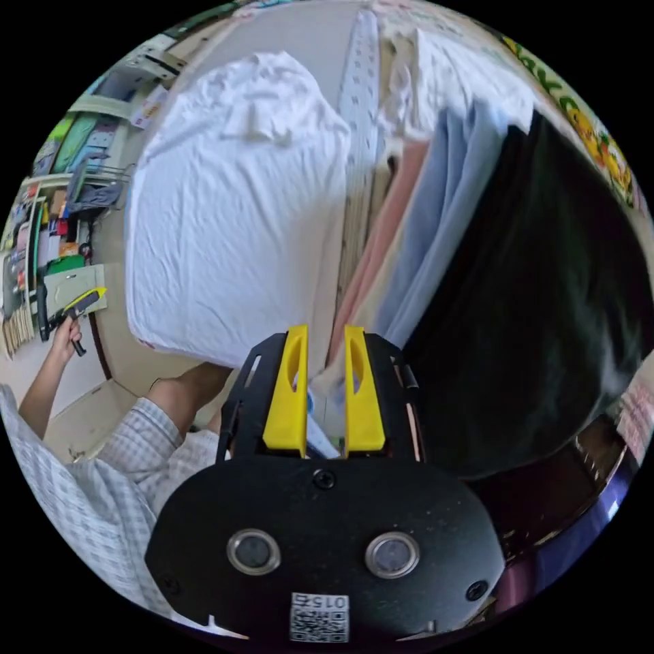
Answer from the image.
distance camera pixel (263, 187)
0.279 m
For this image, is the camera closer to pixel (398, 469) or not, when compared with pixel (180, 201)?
Yes
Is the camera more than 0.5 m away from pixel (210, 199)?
No
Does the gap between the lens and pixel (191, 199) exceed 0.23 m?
Yes
